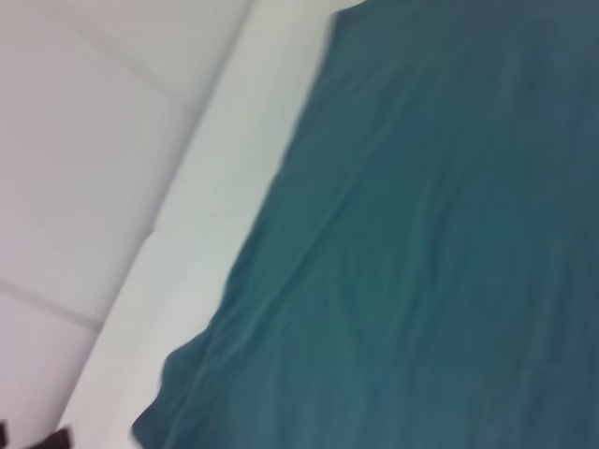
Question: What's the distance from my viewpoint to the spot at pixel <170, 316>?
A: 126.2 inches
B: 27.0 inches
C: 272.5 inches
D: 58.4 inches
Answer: B

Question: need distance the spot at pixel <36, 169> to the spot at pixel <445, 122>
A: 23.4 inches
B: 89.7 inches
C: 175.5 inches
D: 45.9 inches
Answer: A

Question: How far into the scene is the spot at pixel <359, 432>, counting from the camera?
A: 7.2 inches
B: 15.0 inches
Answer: B

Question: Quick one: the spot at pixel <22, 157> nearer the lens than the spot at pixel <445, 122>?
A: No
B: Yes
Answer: A

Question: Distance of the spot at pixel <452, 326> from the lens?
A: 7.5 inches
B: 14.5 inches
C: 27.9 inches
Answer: B

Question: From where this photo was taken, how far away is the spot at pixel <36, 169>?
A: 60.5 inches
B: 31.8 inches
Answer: B

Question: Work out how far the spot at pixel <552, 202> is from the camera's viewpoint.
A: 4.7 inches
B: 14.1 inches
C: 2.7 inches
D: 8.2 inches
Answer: B

